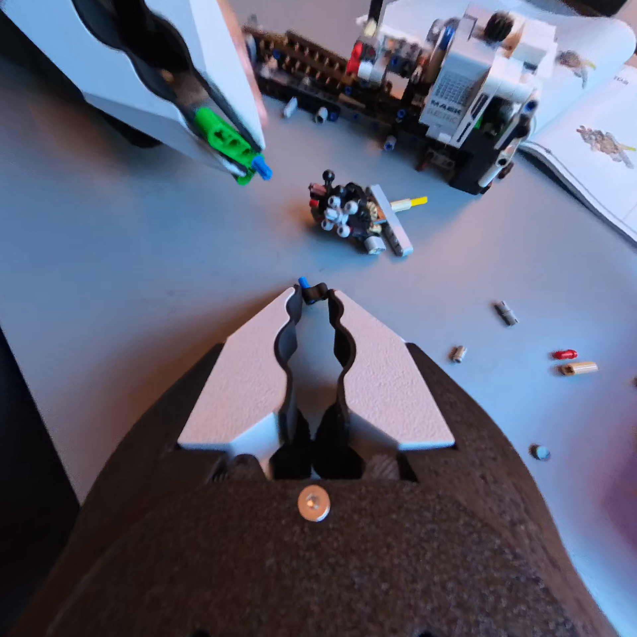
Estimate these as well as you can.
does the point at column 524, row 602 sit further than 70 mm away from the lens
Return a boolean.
False
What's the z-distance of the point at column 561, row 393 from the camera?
Roughly 158 mm from the viewpoint.
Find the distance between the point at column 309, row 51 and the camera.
Around 195 mm.
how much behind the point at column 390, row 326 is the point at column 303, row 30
About 76 mm further away.
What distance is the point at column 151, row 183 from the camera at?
Maybe 176 mm.
